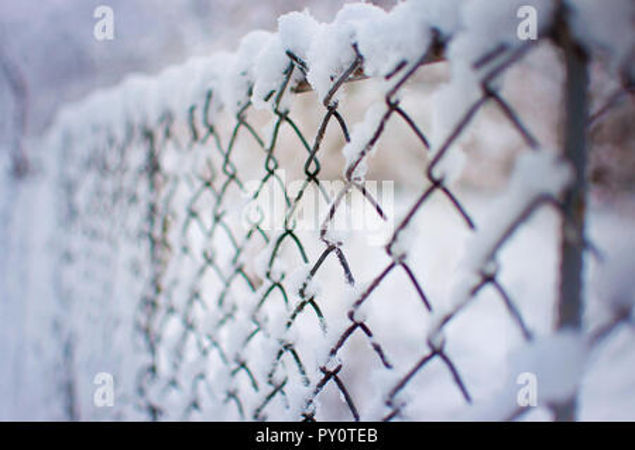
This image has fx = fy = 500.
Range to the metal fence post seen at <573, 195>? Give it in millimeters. It's roughly 506 mm from the lens.
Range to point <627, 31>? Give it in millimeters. It's roughly 473 mm from the lens.
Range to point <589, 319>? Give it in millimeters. It's roughly 534 mm from the lens.
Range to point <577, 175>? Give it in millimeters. It's roughly 505 mm from the lens.
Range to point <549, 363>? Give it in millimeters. It's roughly 514 mm from the lens.
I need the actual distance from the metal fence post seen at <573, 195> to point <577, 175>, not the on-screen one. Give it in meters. About 0.020 m.
